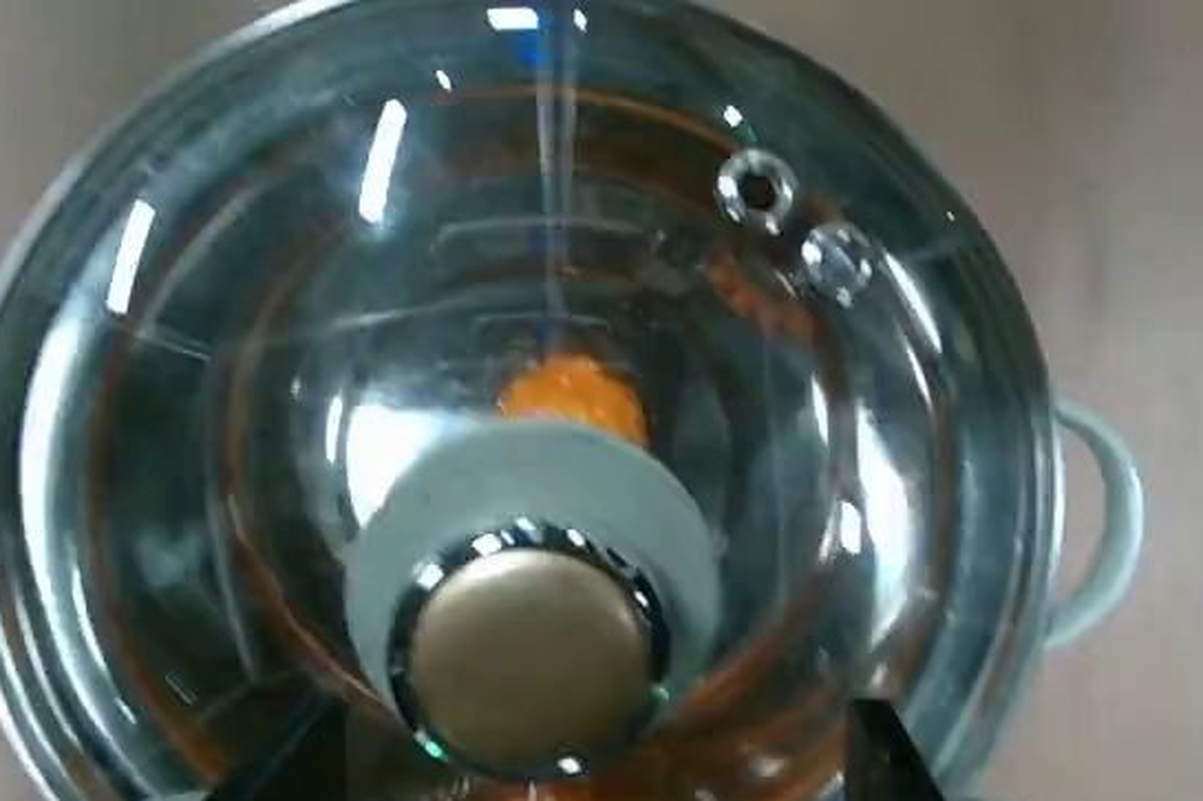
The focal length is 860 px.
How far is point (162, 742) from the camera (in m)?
0.171
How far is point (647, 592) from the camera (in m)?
0.126
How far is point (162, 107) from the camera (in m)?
0.158
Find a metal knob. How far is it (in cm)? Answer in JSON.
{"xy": [526, 654], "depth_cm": 12.4}
